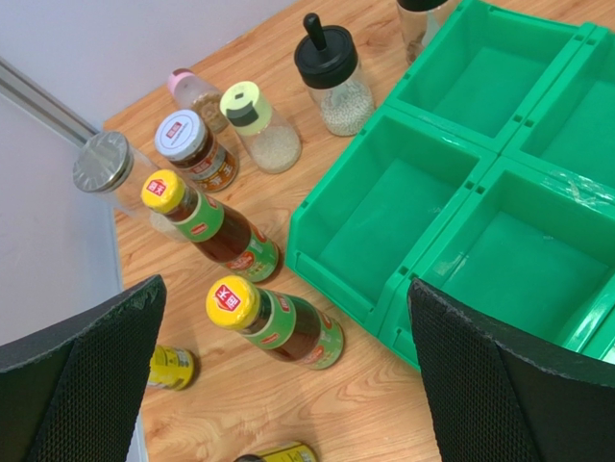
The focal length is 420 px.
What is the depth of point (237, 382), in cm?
43.3
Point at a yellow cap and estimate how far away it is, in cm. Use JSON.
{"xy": [232, 303], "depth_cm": 25.1}
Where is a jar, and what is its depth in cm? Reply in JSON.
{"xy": [188, 146], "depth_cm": 45.8}
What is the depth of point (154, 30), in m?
0.594
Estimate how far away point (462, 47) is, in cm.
43.5
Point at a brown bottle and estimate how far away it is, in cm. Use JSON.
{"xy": [214, 226], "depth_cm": 35.2}
